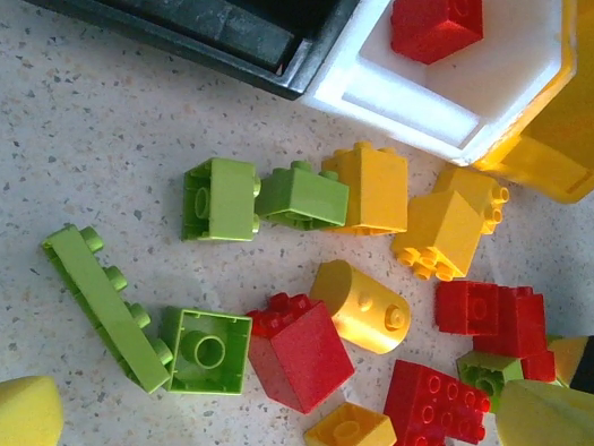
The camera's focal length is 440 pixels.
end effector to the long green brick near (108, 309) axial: 5 centimeters
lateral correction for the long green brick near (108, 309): 6 centimeters left
